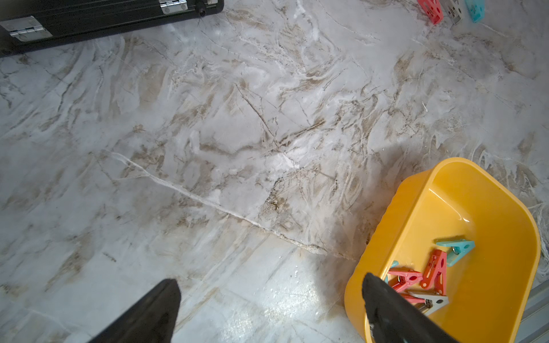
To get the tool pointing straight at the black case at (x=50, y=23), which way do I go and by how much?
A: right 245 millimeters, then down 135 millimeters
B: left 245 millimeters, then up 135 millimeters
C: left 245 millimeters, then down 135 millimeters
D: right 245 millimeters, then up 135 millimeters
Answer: B
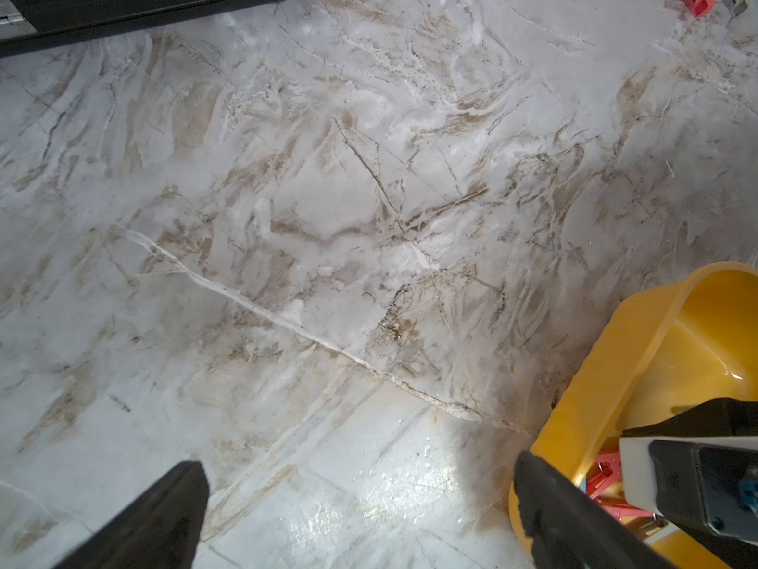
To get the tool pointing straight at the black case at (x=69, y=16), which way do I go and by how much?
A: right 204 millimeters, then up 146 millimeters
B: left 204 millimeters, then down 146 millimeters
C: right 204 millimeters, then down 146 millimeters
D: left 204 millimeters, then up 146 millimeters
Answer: D
